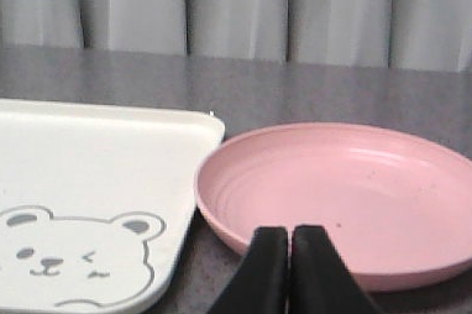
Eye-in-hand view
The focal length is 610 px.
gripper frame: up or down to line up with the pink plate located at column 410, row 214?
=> down
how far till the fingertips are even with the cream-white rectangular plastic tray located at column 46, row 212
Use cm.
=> 24 cm
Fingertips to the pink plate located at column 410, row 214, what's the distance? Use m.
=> 0.30 m
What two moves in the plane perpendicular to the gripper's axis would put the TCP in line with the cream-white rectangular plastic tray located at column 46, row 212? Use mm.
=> 150 mm left, 123 mm down
